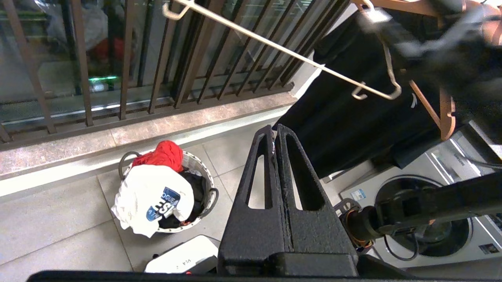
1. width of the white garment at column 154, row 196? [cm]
That'd be about 28.2 centimetres.
